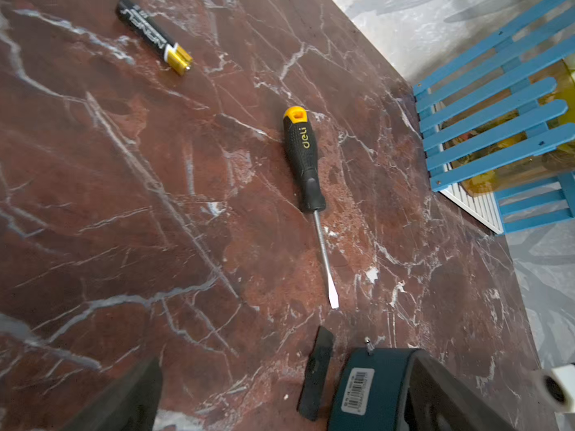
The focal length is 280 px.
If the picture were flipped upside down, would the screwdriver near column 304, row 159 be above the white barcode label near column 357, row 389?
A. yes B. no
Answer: B.
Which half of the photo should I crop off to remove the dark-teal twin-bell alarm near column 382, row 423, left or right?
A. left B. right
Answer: B.
